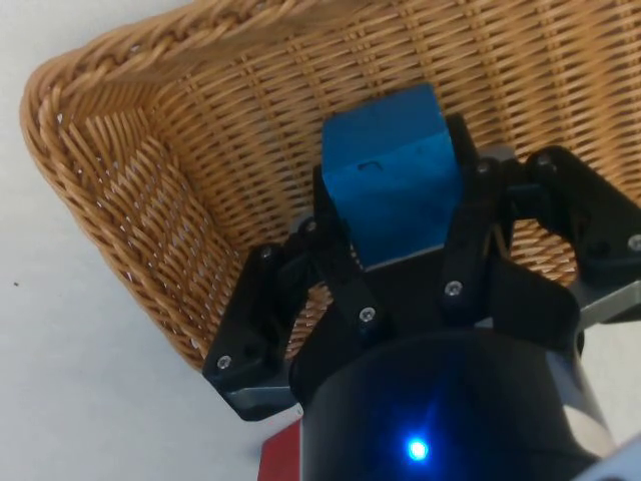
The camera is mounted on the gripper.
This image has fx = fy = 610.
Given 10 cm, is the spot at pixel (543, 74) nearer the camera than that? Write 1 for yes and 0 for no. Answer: 0
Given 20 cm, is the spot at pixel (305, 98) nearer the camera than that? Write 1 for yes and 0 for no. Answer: 0
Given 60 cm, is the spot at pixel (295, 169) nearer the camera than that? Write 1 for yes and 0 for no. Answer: 1
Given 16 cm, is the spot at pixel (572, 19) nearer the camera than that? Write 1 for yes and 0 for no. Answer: 0
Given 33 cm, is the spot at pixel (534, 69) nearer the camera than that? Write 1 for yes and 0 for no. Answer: 1
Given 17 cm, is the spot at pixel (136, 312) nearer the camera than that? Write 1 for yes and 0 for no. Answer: 0
